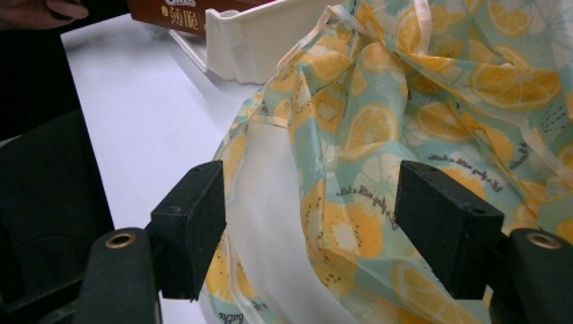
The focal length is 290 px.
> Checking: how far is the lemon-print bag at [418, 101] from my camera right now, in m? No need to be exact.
0.27 metres
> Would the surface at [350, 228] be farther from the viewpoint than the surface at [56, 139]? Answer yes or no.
no
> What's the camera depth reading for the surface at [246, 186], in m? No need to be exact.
0.22 metres
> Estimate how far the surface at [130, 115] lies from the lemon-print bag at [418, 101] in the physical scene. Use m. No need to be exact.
0.28 metres
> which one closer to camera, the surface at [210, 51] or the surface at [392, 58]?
the surface at [392, 58]
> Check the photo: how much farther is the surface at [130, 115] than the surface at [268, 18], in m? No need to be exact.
0.04 metres
